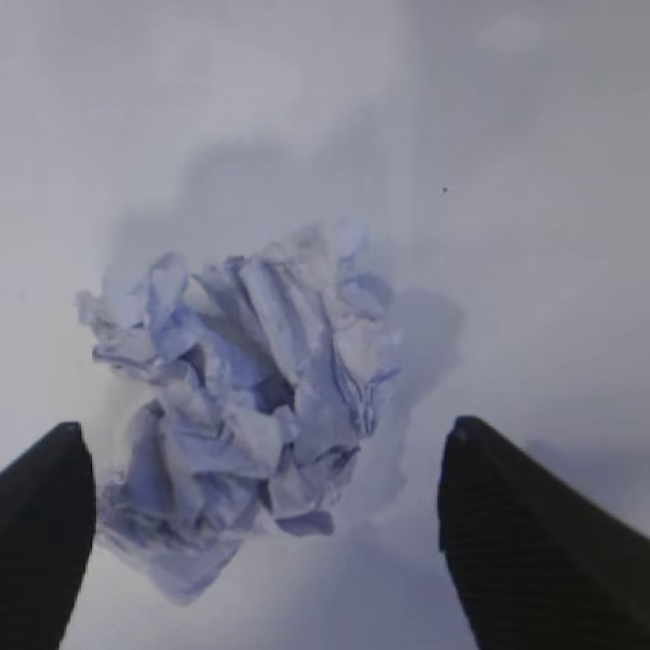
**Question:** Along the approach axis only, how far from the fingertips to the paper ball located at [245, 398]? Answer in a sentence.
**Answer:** The axial distance from the jaws to the paper ball located at [245, 398] is 0.005 m.

